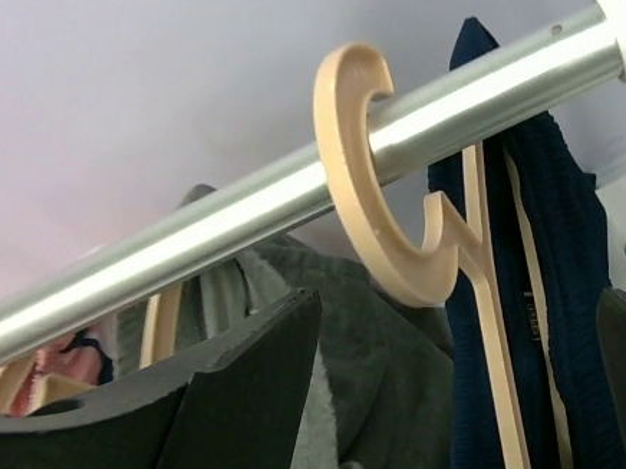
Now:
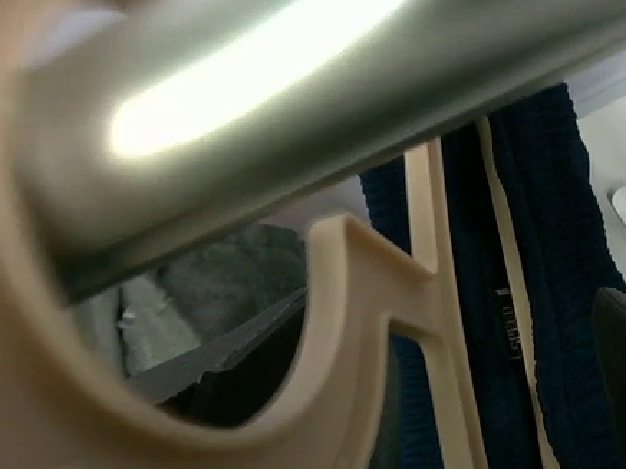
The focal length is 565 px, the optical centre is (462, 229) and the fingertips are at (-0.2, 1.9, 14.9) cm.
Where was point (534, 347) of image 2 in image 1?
[548, 326]
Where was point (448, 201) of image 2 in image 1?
[489, 217]
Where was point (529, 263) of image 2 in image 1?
[544, 265]
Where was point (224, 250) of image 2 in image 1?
[317, 275]
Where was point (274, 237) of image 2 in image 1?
[351, 269]
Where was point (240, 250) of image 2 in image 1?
[328, 276]
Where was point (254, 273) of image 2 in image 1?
[337, 294]
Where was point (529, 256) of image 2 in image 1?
[544, 260]
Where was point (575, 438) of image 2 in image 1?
[573, 380]
